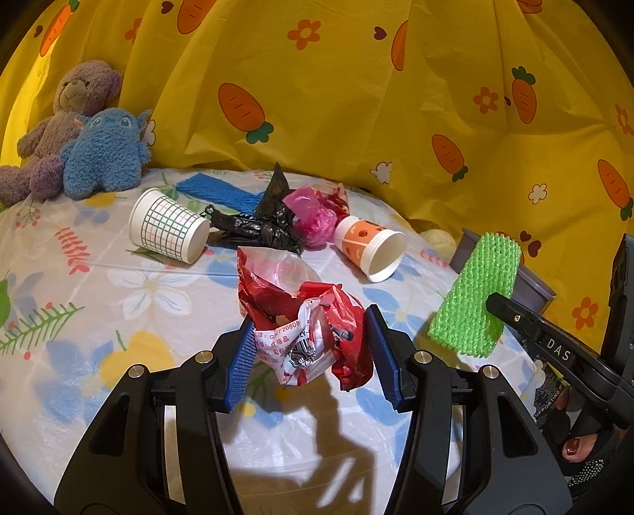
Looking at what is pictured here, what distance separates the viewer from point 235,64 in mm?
374

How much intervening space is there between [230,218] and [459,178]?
66.7 cm

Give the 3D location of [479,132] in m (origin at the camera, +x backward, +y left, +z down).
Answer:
(-0.518, -0.483, -0.351)

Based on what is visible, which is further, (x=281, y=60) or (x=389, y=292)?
(x=281, y=60)

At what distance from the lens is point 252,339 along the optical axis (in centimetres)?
9.9

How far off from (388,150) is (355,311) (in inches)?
18.87

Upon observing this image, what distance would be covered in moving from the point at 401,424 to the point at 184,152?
1.693 ft

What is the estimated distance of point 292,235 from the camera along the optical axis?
0.286 metres

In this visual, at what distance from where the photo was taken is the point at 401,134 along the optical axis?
502 mm

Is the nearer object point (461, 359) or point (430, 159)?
point (461, 359)

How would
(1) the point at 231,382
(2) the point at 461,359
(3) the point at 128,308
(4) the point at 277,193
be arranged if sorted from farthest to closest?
(4) the point at 277,193 > (2) the point at 461,359 > (3) the point at 128,308 > (1) the point at 231,382

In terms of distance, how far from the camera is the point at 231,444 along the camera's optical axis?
107mm

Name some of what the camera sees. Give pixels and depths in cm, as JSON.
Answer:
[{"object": "red wrapper", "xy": [305, 321], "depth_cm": 10.1}]

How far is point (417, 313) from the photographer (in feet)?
0.884

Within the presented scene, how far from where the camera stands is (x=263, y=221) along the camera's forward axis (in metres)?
0.293

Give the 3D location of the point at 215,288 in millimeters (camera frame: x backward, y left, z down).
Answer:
(-221, 96, 35)

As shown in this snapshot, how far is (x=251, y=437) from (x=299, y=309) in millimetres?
96

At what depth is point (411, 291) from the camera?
0.307 m
